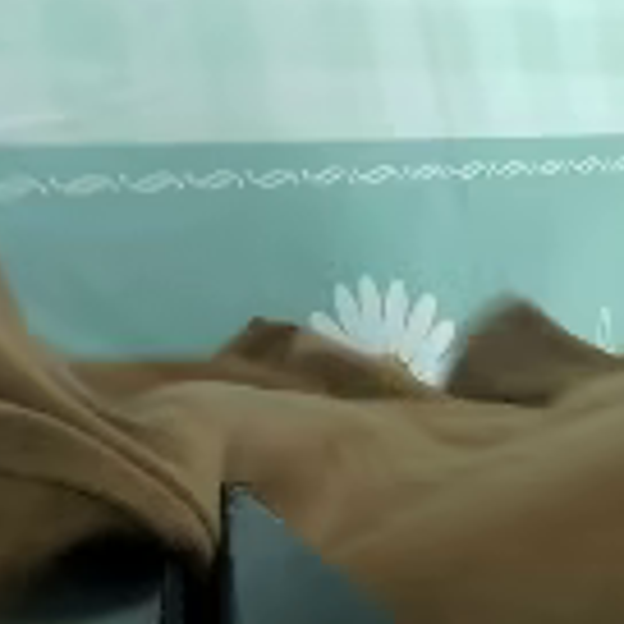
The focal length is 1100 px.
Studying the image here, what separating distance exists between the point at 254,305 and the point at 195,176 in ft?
0.213

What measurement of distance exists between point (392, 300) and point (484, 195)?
10.0 cm

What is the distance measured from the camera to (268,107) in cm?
54.1

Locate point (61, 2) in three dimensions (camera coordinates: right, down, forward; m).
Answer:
(-0.110, -0.137, 0.482)

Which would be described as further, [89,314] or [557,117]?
[557,117]

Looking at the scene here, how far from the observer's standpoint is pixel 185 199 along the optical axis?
0.499 m

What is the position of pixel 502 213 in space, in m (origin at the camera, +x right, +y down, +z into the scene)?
(0.106, -0.055, 0.632)

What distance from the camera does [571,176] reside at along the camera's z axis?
677 millimetres

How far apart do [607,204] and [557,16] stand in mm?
119

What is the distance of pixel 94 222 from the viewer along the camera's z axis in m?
0.467

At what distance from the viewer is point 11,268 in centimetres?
43.8

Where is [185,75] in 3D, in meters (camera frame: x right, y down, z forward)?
(-0.059, -0.110, 0.515)

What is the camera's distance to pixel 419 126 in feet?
1.982

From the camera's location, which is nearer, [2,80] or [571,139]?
[2,80]

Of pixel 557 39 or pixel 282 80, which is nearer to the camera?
pixel 282 80

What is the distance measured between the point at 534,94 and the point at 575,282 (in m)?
0.114

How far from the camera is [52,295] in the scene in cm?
44.7

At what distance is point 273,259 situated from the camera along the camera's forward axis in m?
0.523

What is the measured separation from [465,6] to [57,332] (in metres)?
0.332

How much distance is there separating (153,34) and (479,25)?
0.731 feet

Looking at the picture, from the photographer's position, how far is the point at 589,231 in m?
0.679
